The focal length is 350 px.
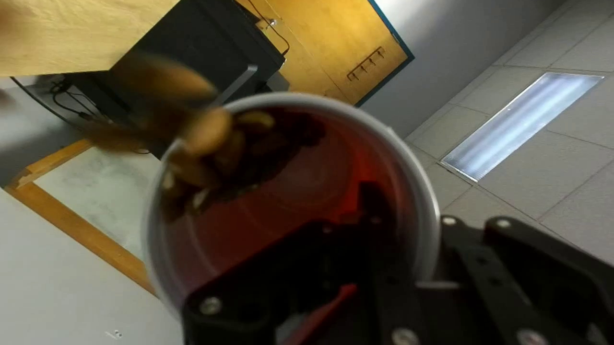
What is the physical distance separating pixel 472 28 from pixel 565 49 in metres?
0.686

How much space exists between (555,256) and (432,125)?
3.005m

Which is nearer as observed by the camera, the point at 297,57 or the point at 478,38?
the point at 297,57

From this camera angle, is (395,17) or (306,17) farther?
(395,17)

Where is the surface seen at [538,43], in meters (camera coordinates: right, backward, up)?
(1.843, -2.840, 1.049)

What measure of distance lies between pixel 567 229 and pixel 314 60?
178.8 centimetres

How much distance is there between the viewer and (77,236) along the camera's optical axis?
635mm

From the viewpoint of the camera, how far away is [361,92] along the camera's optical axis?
2699mm

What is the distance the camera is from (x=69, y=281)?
57.8cm

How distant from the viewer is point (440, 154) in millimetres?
2595

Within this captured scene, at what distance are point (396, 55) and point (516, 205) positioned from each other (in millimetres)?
1412

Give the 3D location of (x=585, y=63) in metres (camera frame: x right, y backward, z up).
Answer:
(1.835, -2.351, 0.730)

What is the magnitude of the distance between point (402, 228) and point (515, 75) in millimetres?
3117

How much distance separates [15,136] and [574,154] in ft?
7.714

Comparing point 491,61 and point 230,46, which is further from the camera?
point 491,61

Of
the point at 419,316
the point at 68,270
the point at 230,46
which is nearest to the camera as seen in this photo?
the point at 419,316

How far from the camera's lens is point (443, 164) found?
2.496 meters

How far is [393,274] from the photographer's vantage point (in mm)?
92

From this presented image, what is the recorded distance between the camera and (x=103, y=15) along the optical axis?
412 mm

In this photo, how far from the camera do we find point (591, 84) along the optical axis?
217.6cm

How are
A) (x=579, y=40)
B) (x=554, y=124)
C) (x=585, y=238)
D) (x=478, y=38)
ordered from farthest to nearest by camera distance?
(x=478, y=38) > (x=579, y=40) > (x=554, y=124) > (x=585, y=238)

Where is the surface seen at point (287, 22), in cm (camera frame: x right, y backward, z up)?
(-15.0, -233.5, 100.0)

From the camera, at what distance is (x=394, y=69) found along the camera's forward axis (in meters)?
2.735
